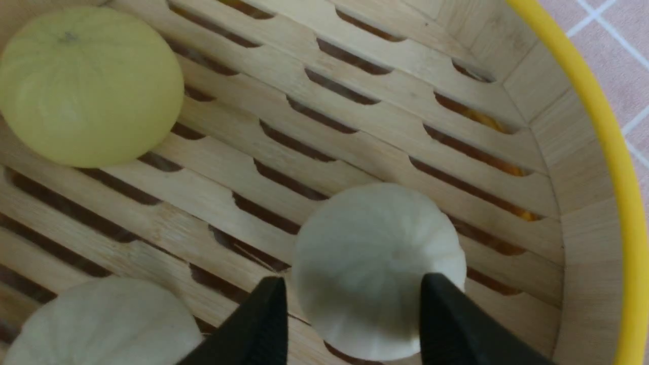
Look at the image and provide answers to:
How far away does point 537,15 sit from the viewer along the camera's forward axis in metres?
0.146

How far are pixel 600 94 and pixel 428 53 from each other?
6.6cm

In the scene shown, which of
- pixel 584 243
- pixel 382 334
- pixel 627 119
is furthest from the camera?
pixel 627 119

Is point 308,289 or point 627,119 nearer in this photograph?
point 308,289

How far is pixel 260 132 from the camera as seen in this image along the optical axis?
0.174 meters

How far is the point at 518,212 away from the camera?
170mm

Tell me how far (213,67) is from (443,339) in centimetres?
13.4

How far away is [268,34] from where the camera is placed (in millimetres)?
184

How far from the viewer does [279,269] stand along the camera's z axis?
16.0 cm

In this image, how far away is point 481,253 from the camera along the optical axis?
165 mm

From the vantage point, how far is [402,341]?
4.73 inches

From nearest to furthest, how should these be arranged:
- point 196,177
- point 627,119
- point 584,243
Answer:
point 584,243
point 196,177
point 627,119

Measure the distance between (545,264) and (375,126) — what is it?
78mm

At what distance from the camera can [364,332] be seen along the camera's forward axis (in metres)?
0.119

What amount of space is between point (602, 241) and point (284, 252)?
100mm

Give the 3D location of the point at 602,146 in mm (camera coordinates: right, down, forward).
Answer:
(80, -13, 137)

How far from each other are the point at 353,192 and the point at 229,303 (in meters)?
0.060

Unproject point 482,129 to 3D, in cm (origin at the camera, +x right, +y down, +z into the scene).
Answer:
(5.6, -2.3, 17.5)

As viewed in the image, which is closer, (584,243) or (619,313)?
(619,313)

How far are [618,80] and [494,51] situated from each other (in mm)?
88

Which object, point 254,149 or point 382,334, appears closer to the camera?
point 382,334

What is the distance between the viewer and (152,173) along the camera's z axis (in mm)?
167

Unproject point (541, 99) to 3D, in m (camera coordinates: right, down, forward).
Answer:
(0.071, -0.031, 0.158)
